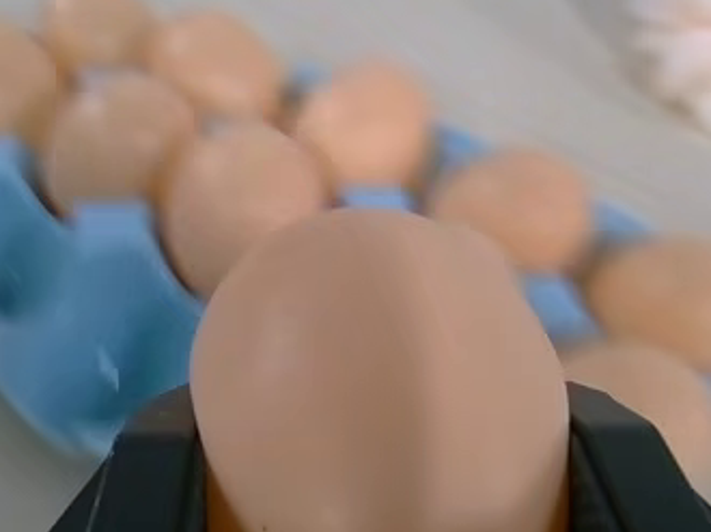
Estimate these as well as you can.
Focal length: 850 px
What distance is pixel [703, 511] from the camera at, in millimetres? Roughly 67 mm.
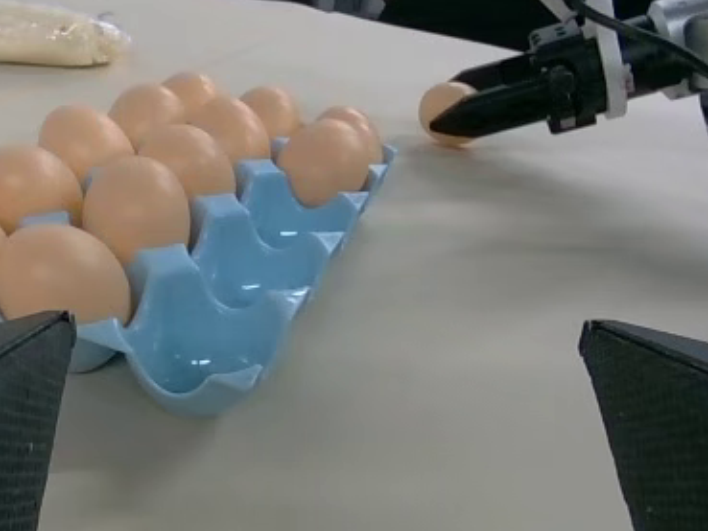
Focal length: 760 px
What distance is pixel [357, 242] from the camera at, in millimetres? Roughly 377 mm.
